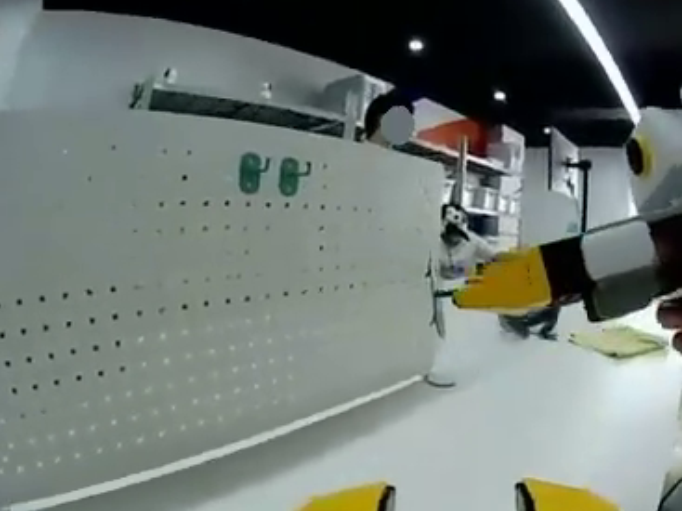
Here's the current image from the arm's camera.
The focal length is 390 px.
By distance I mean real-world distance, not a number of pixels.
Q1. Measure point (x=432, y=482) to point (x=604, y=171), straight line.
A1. about 5755 millimeters

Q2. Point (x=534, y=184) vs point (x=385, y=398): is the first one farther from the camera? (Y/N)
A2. Y

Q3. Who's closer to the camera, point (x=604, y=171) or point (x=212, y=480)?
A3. point (x=212, y=480)

